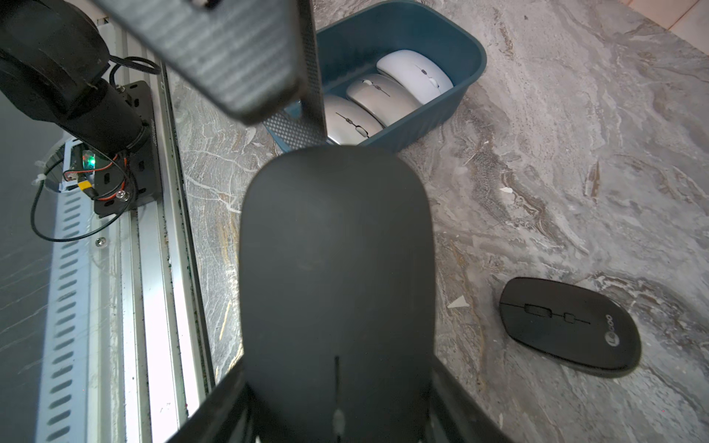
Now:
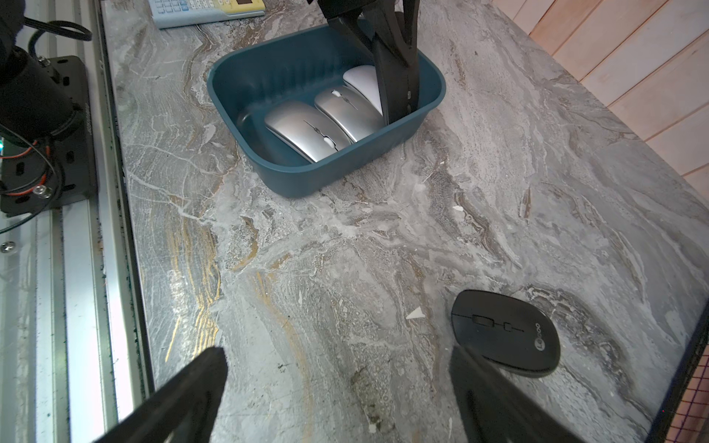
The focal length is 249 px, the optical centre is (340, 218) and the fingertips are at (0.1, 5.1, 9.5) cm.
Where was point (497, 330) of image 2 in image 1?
[556, 321]
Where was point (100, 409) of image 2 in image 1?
[170, 377]
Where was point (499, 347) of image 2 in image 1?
[558, 340]
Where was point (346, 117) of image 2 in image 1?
[379, 104]
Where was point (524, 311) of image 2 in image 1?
[593, 301]
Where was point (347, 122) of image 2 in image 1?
[379, 109]
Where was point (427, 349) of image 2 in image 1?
[472, 339]
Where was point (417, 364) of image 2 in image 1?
[461, 354]
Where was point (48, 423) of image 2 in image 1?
[133, 385]
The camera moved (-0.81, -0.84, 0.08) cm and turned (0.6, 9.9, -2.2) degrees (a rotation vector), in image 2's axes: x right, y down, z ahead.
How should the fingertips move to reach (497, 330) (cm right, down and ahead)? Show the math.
Same point in image 1: (556, 321)
Lens distortion: small, but non-square pixels can throw off triangulation
Depth ≈ 21.6 cm
Right of the camera ≈ 13.7 cm
Down from the camera ≈ 9.1 cm
From the fingertips = (right, down, depth) - fingertips = (13.7, 9.1, 21.6) - (0.1, 5.1, 9.5) = (13.6, 4.0, 12.1) cm
Between the fingers? no
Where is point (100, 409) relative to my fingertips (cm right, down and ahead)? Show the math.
Same point in image 1: (170, 377)
Lens distortion: small, but non-square pixels can throw off triangulation
Depth ≈ 18.3 cm
Right of the camera ≈ -17.7 cm
Down from the camera ≈ 13.3 cm
From the fingertips = (right, down, depth) - fingertips = (-17.7, 13.3, 18.3) - (0.1, 5.1, 9.5) = (-17.8, 8.2, 8.8) cm
Between the fingers? no
